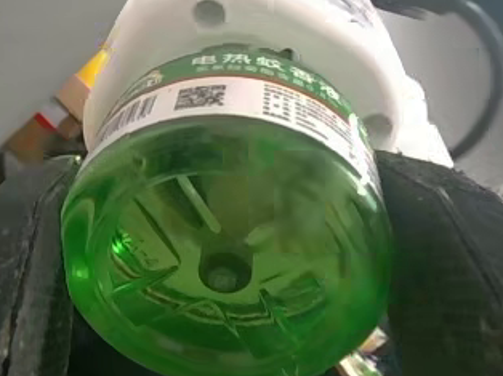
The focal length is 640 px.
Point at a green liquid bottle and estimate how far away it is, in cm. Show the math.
Position in the image: (226, 240)
Endpoints: (63, 218), (386, 218)
Span in pixels = 386 - 63 = 323 px
True span: about 4.1 cm
Distance = focal length * true span / span in pixels = 640 * 4.1 / 323 = 8.1 cm
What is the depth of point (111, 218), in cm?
8.2
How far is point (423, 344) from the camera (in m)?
0.076
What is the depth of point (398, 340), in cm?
8.3
